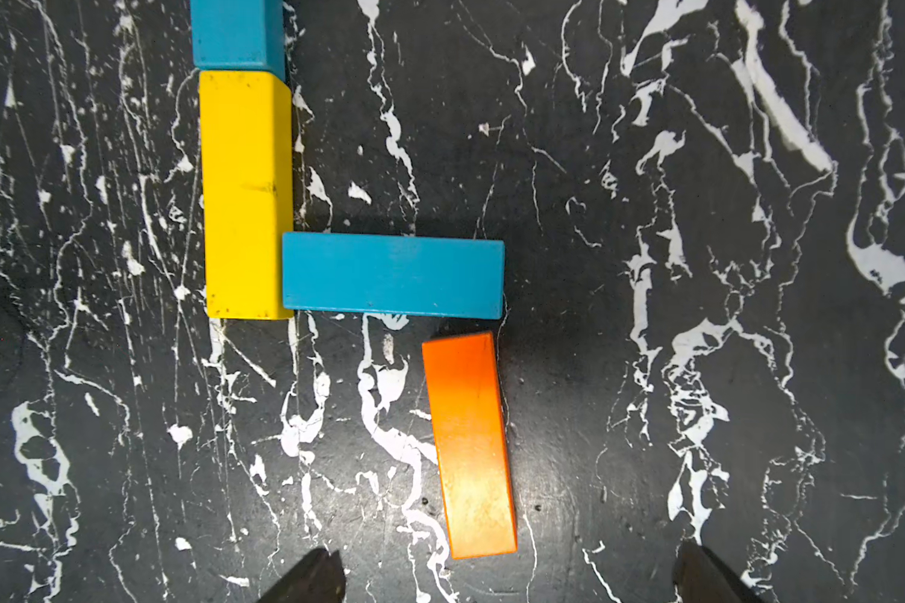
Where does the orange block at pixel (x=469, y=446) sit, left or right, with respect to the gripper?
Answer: Left.
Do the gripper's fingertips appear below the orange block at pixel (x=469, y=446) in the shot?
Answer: Yes.
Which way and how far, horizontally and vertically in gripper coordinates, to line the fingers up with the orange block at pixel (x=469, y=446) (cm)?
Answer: Left by 1.9cm; down by 2.6cm.
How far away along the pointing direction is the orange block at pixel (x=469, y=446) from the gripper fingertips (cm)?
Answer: 7.0cm.
